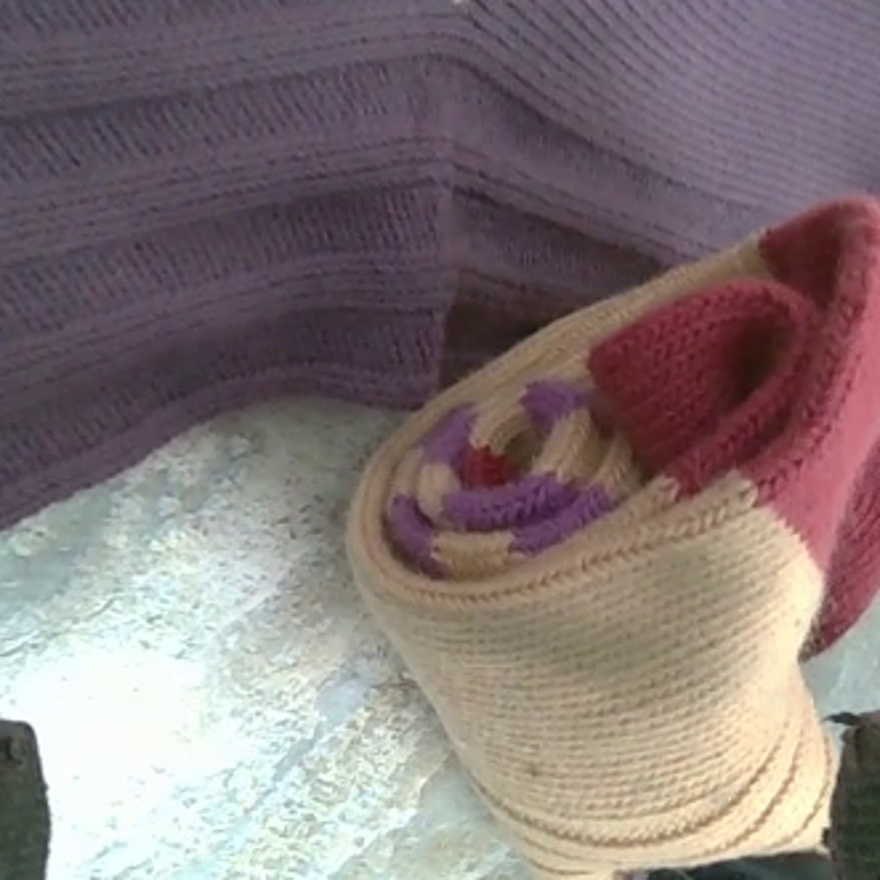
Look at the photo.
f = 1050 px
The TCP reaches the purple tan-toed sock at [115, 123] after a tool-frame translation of 3.1 cm to the left, 5.2 cm up and 3.1 cm forward.
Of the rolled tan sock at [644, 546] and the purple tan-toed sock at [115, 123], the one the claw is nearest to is the rolled tan sock.
